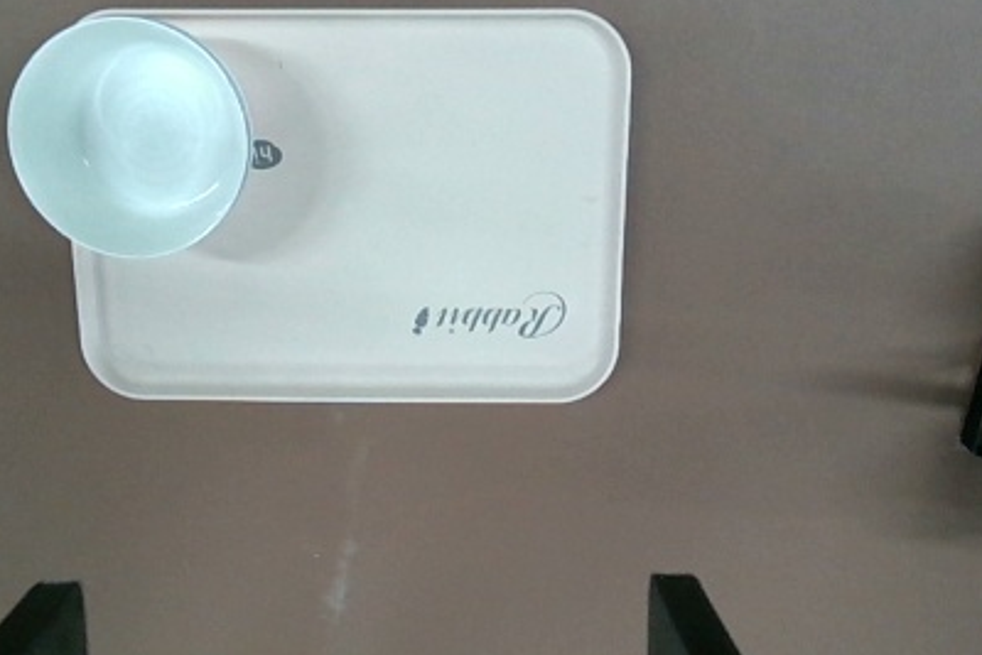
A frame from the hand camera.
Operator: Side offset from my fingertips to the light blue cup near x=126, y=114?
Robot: 15.1 centimetres left
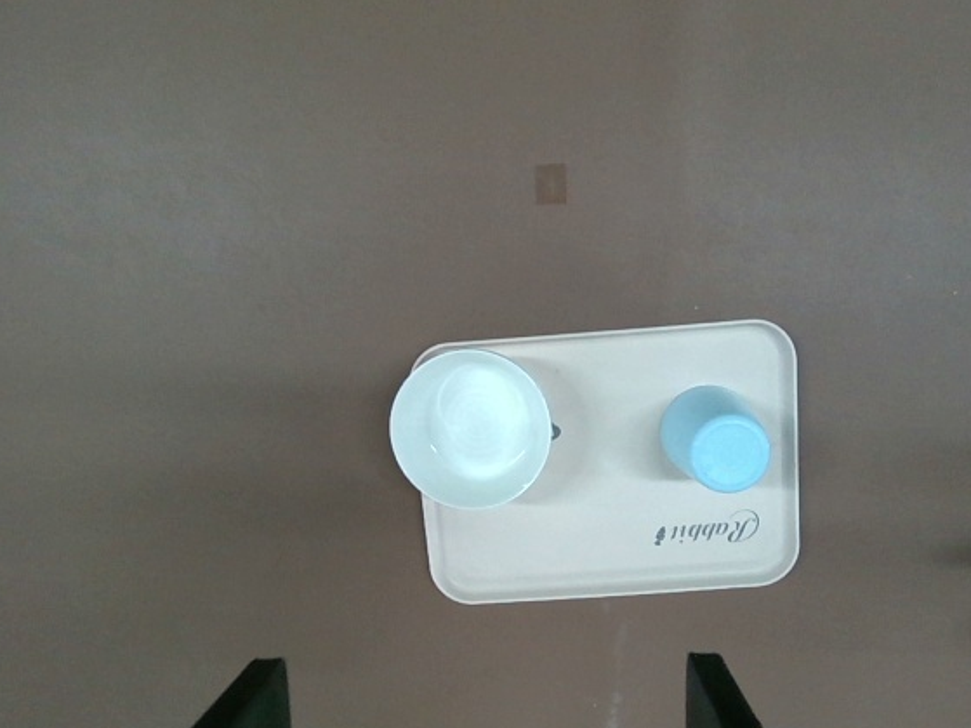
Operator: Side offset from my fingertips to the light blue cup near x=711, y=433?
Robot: 12.9 centimetres right
